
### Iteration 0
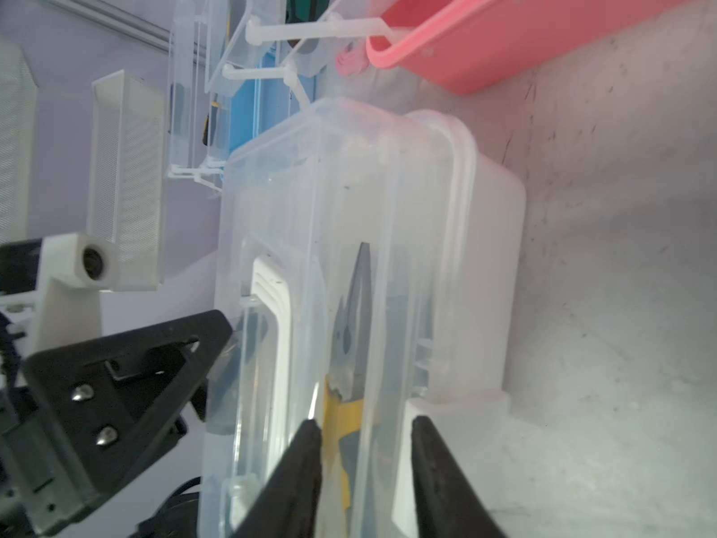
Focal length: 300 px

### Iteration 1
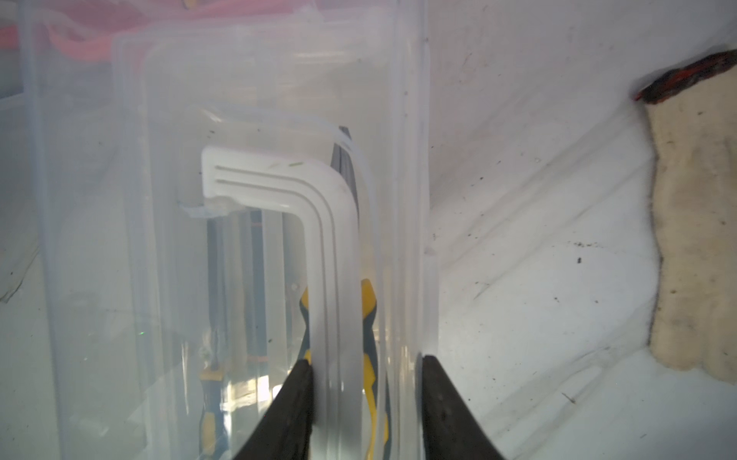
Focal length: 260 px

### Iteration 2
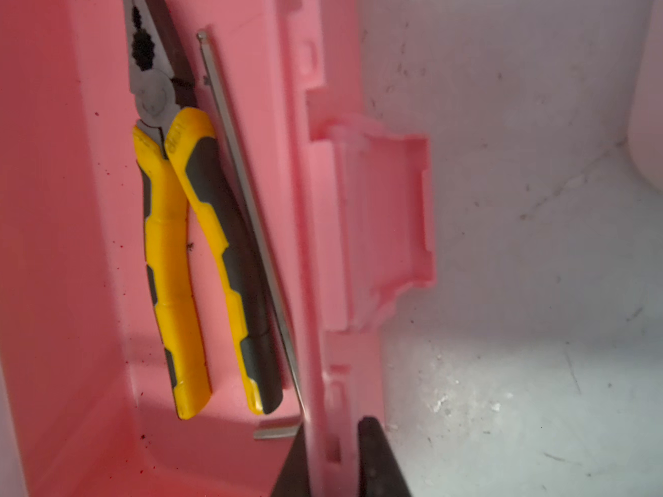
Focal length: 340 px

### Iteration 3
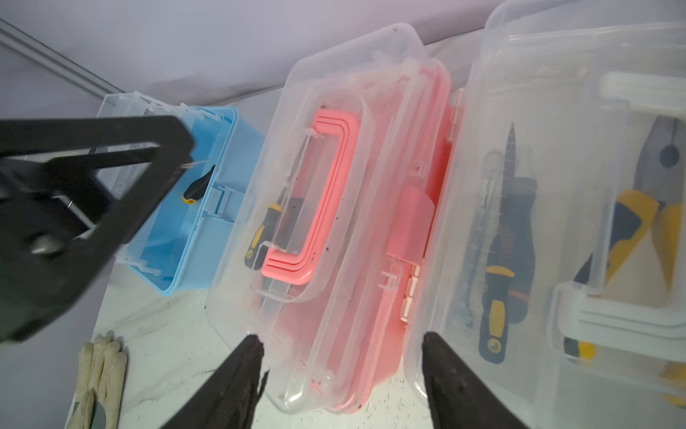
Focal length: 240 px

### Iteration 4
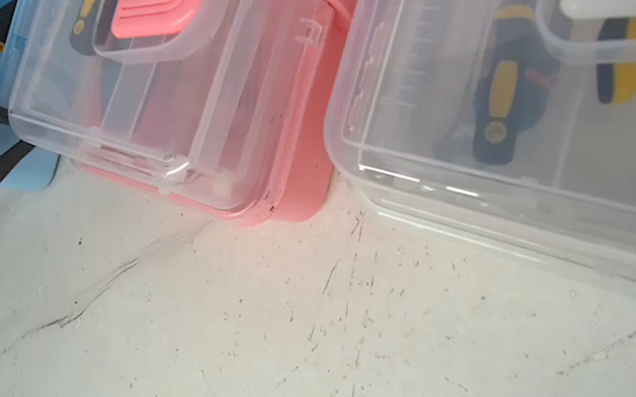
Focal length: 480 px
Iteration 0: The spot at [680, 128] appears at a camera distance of 12.2 centimeters.
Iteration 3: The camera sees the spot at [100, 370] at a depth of 43.8 centimeters.
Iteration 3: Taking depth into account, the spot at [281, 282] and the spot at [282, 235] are 3.4 centimeters apart.
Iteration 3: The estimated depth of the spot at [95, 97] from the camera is 51.9 centimeters.
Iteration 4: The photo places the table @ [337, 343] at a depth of 28.8 centimeters.
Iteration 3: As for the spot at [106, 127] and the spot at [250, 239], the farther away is the spot at [250, 239].
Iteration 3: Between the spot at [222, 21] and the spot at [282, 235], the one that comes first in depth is the spot at [282, 235].
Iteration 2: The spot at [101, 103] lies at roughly 16.8 centimeters from the camera.
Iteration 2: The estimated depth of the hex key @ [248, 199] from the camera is 14.5 centimeters.
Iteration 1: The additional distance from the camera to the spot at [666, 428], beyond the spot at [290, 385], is 12.2 centimeters.
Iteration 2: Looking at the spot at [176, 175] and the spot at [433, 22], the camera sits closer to the spot at [433, 22].
